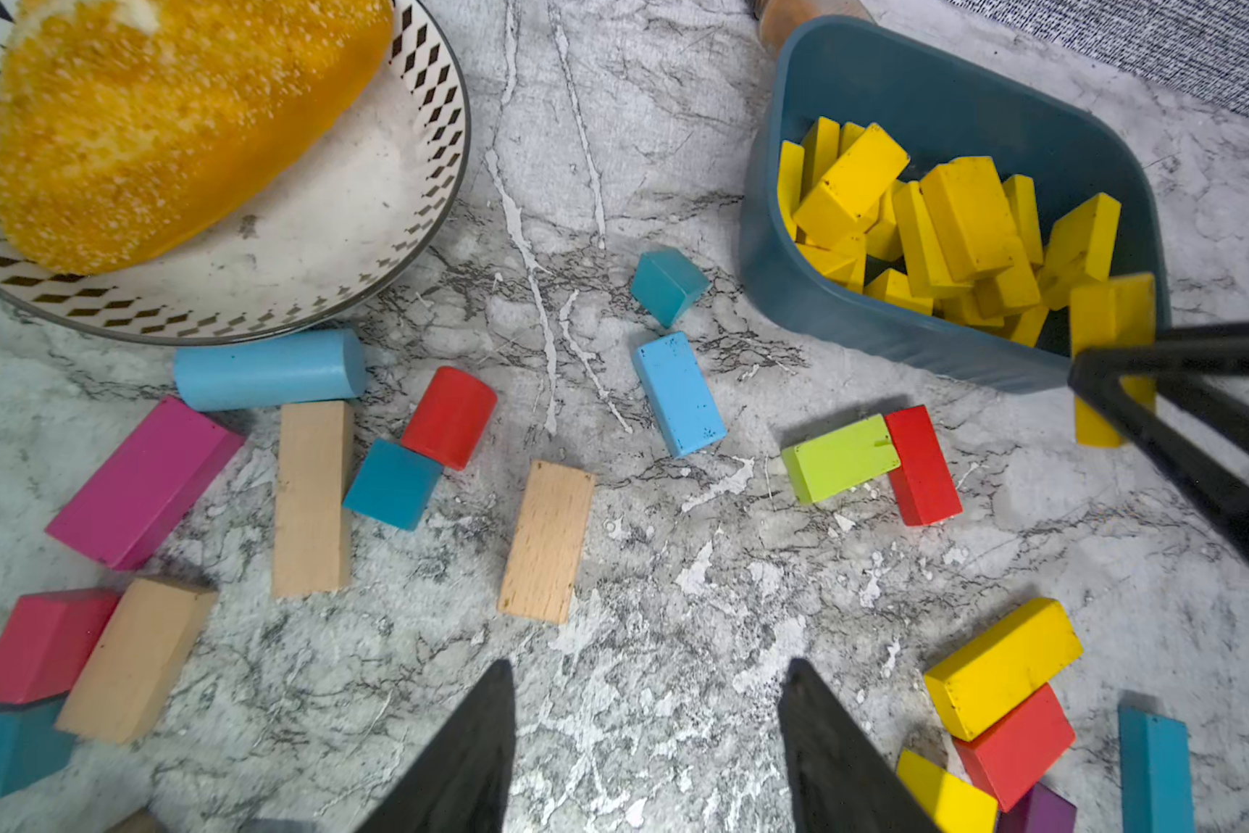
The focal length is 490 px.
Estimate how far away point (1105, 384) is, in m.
0.172
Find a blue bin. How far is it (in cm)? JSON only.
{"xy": [855, 73], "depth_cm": 27.9}
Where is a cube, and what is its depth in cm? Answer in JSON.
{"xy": [396, 481], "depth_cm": 20.7}
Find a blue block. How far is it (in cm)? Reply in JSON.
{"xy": [666, 366], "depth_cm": 24.6}
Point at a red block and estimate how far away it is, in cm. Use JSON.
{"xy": [454, 411], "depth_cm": 20.8}
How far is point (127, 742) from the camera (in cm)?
17.3
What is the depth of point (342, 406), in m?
0.209
